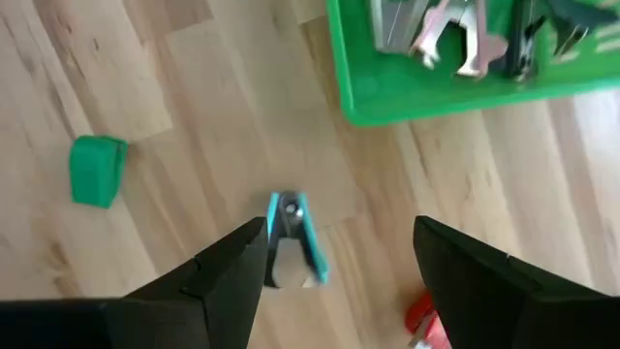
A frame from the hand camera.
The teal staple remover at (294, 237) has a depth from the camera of 18.2 centimetres.
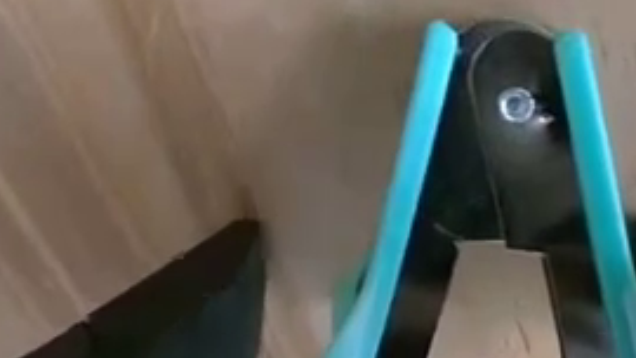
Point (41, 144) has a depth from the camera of 10.5 centimetres.
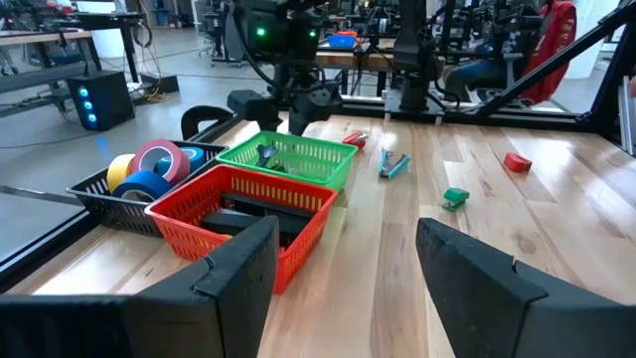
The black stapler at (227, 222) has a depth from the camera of 33.3 centimetres.
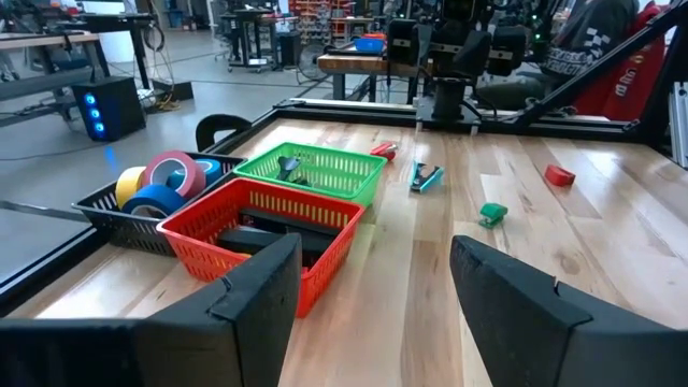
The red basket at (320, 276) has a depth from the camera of 29.0 centimetres.
